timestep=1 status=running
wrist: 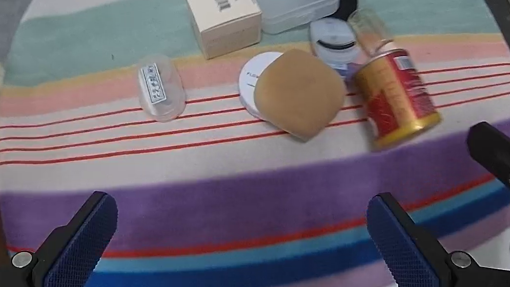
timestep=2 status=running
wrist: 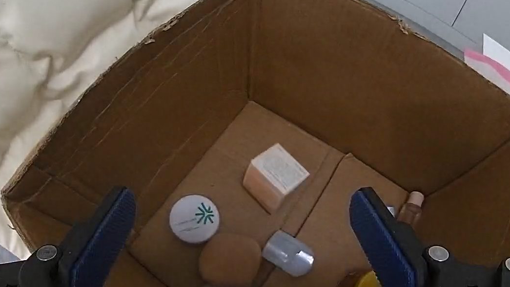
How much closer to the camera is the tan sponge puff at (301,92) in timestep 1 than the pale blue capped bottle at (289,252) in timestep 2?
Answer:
96 mm
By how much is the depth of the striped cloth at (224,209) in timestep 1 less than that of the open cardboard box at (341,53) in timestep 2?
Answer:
64 mm
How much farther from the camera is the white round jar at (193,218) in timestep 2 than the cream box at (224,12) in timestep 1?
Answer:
103 mm
